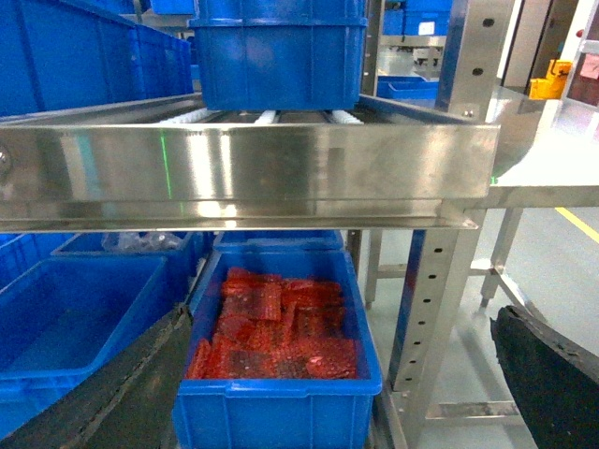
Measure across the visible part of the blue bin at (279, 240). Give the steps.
Real size ≈ 34.5 cm
Edges: (214, 241), (342, 240)
Size in the image = √((342 - 214)² + (241 - 240)²) = 128 px
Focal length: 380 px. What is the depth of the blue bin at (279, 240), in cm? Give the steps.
Distance from the camera = focal length · real size / size in the image = 380 · 34.5 / 128 = 102.4 cm
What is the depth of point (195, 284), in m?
1.130
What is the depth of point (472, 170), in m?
0.341
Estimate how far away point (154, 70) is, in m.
0.856
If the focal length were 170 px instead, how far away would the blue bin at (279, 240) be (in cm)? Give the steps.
Distance from the camera = focal length · real size / size in the image = 170 · 34.5 / 128 = 45.8 cm
